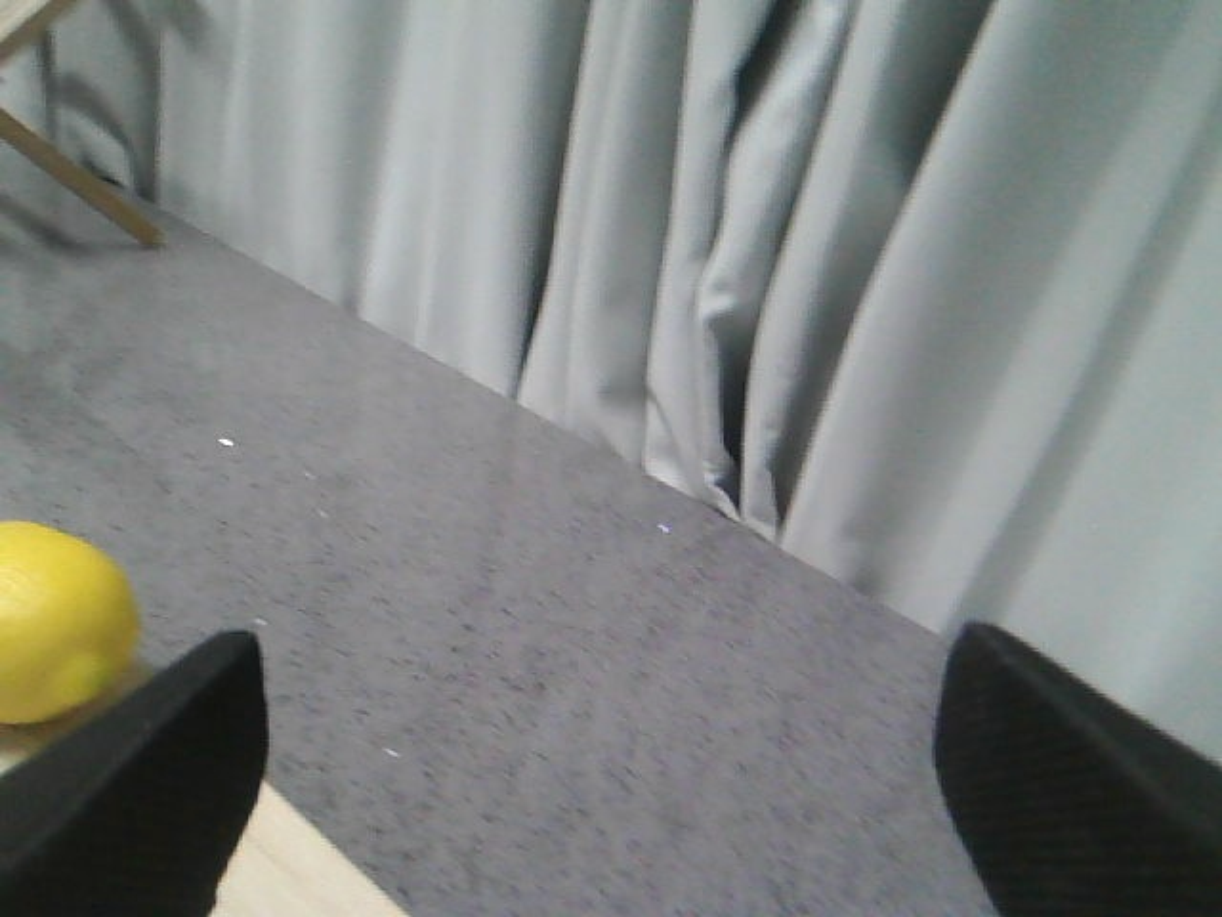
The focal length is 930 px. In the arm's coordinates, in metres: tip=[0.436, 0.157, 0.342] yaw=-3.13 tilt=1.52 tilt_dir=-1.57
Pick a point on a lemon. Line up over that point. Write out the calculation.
Lemon: at (69, 625)
Spot straight below the gripper: below the picture
Error right in the picture: about -0.156 m
Error up in the picture: about 0.166 m
Picture right, in the arm's axes = (cos(yaw), sin(yaw)) = (cos(-3.13), sin(-3.13)) = (-1.000, -0.012)
Picture up, in the arm's axes = (-sin(yaw), cos(yaw)) = (0.012, -1.000)
Move = error right * picture right + error up * picture up = -0.156 * (-1.000, -0.012) + 0.166 * (0.012, -1.000) = (0.158, -0.164) m
Target = tip + move = (0.436, 0.157) + (0.158, -0.164) = (0.594, -0.007) m
Distance to move = sqrt(0.158^2 + (-0.164)^2) = 0.228 m
Lined up already (within 0.02 m)? 0.228 >= 0.02, so no
